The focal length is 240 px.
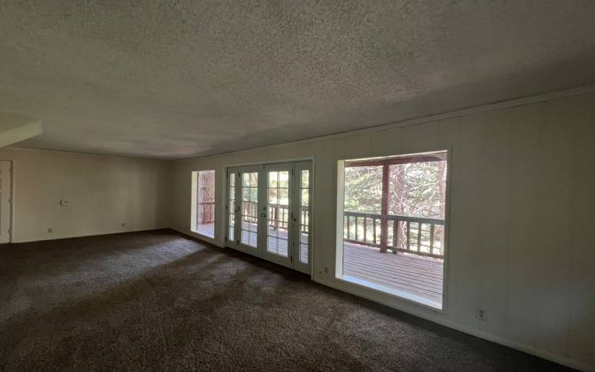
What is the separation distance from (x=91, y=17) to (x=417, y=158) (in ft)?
15.3

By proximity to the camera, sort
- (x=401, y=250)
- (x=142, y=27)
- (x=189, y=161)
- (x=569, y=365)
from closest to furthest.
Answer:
(x=142, y=27), (x=569, y=365), (x=401, y=250), (x=189, y=161)

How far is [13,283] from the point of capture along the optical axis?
330 centimetres

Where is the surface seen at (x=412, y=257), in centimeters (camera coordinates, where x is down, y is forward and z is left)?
(153, 520, -246)

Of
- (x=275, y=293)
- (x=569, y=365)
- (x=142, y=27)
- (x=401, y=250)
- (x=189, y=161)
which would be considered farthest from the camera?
(x=189, y=161)

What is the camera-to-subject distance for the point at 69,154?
6076 millimetres

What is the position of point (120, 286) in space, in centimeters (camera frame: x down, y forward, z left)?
(144, 334, 253)

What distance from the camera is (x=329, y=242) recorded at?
3.70 meters

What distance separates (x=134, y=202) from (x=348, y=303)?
7020 mm

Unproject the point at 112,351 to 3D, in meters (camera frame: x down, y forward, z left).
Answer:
(1.46, 2.06, 1.64)

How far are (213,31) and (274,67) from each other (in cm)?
47

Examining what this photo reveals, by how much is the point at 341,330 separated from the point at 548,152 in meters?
2.50

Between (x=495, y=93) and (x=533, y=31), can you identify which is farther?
(x=495, y=93)

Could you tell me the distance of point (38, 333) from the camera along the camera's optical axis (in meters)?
2.24

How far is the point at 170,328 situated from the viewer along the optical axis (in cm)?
242

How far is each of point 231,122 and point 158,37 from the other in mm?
1709

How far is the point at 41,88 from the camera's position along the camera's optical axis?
1957 mm

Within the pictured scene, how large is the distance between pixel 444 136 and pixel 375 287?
2029 millimetres

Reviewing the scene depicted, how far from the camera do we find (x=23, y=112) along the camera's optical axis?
8.57 ft

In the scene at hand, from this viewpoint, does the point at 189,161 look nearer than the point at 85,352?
No

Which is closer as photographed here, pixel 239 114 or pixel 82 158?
pixel 239 114

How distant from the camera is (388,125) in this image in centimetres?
303

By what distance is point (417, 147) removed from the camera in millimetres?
2839
